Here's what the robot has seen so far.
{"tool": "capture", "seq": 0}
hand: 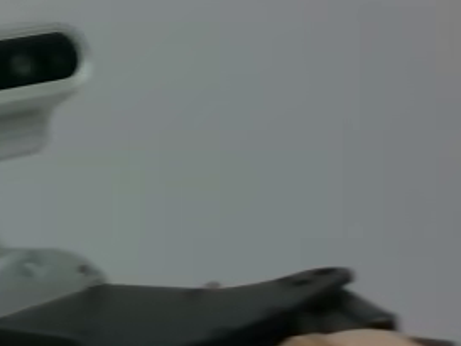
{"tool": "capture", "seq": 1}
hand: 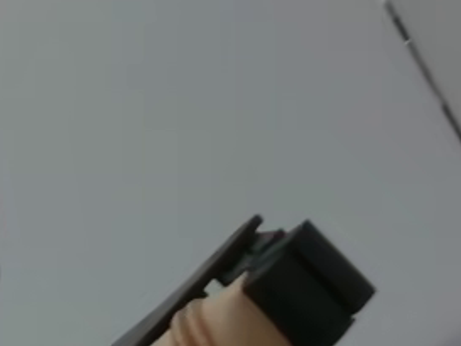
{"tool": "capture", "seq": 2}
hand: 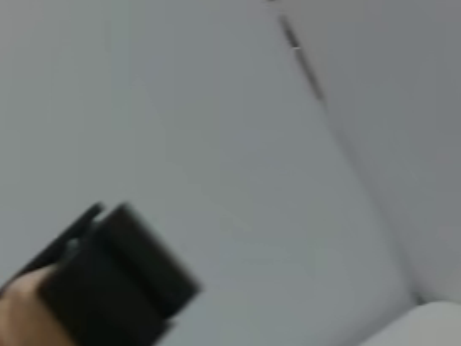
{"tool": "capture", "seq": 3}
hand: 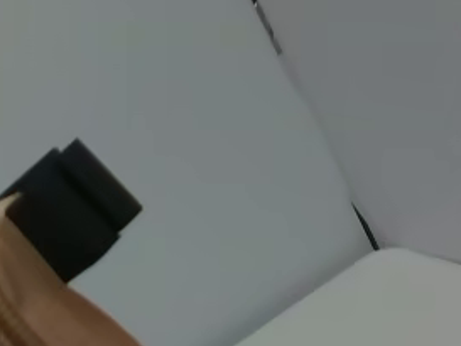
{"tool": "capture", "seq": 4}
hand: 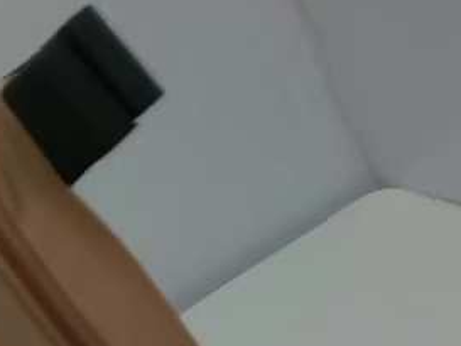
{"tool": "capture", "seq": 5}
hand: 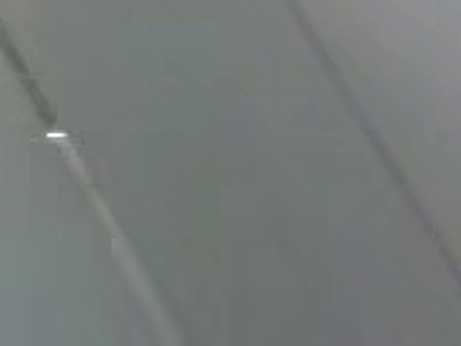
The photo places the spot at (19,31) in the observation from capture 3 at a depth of 747 millimetres.
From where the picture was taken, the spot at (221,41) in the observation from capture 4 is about 793 millimetres away.
